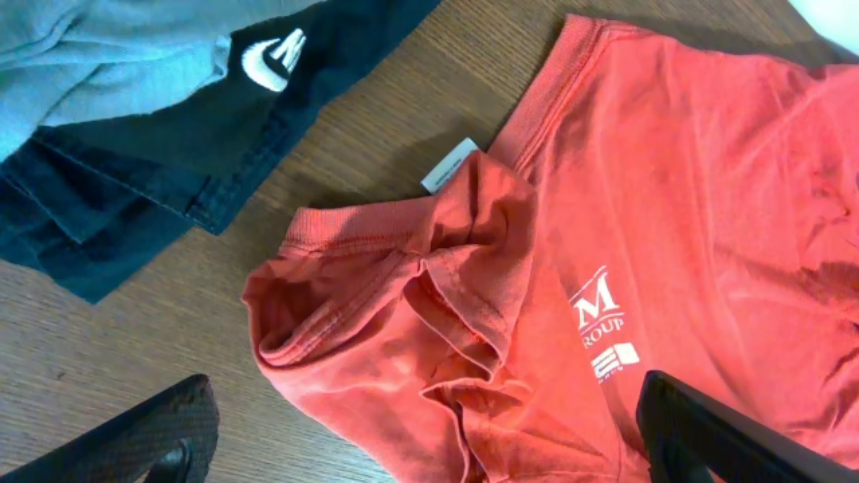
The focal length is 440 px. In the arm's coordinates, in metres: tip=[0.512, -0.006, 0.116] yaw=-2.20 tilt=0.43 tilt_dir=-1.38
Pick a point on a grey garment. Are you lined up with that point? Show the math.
Grey garment: pixel (105, 59)
Where the gripper would land: (359, 288)
Error right in the picture ~ -0.073 m
Error up in the picture ~ 0.077 m
Picture right, in the arm's axes = (cos(yaw), sin(yaw)) = (cos(-2.20), sin(-2.20)) = (-0.589, -0.808)
Picture up, in the arm's axes = (-sin(yaw), cos(yaw)) = (0.808, -0.589)
Move = error right * picture right + error up * picture up = -0.073 * (-0.589, -0.808) + 0.077 * (0.808, -0.589) = (0.105, 0.014) m
Goal = tip + move = (0.512, -0.006) + (0.105, 0.014) = (0.617, 0.008) m
Length of the move = sqrt(0.105**2 + 0.014**2) = 0.106 m
Lined up (within 0.02 m)? 0.106 >= 0.02, so no
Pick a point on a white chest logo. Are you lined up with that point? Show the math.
White chest logo: pixel (263, 75)
Where the gripper would land: (359, 288)
Error right in the picture ~ -0.035 m
Error up in the picture ~ 0.081 m
Picture right, in the arm's axes = (cos(yaw), sin(yaw)) = (cos(-2.20), sin(-2.20)) = (-0.589, -0.808)
Picture up, in the arm's axes = (-sin(yaw), cos(yaw)) = (0.808, -0.589)
Move = error right * picture right + error up * picture up = -0.035 * (-0.589, -0.808) + 0.081 * (0.808, -0.589) = (0.086, -0.019) m
Goal = tip + move = (0.512, -0.006) + (0.086, -0.019) = (0.598, -0.025) m
Length of the move = sqrt(0.086**2 + (-0.019)**2) = 0.088 m
Lined up (within 0.02 m)? 0.088 >= 0.02, so no
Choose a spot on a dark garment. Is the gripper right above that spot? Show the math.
Dark garment: pixel (99, 205)
Where the gripper would land: (359, 288)
Error right in the picture ~ -0.094 m
Error up in the picture ~ 0.036 m
Picture right, in the arm's axes = (cos(yaw), sin(yaw)) = (cos(-2.20), sin(-2.20)) = (-0.589, -0.808)
Picture up, in the arm's axes = (-sin(yaw), cos(yaw)) = (0.808, -0.589)
Move = error right * picture right + error up * picture up = -0.094 * (-0.589, -0.808) + 0.036 * (0.808, -0.589) = (0.084, 0.055) m
Goal = tip + move = (0.512, -0.006) + (0.084, 0.055) = (0.596, 0.049) m
Length of the move = sqrt(0.084**2 + 0.055**2) = 0.100 m
Lined up (within 0.02 m)? 0.100 >= 0.02, so no
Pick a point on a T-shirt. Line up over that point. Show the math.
T-shirt: pixel (627, 247)
Where the gripper would land: (359, 288)
Error right in the picture ~ 0.158 m
Error up in the picture ~ 0.009 m
Picture right, in the arm's axes = (cos(yaw), sin(yaw)) = (cos(-2.20), sin(-2.20)) = (-0.589, -0.808)
Picture up, in the arm's axes = (-sin(yaw), cos(yaw)) = (0.808, -0.589)
Move = error right * picture right + error up * picture up = 0.158 * (-0.589, -0.808) + 0.009 * (0.808, -0.589) = (-0.086, -0.133) m
Goal = tip + move = (0.512, -0.006) + (-0.086, -0.133) = (0.426, -0.139) m
Length of the move = sqrt((-0.086)**2 + (-0.133)**2) = 0.158 m
Lined up before the move (within 0.02 m)? 0.158 >= 0.02, so no
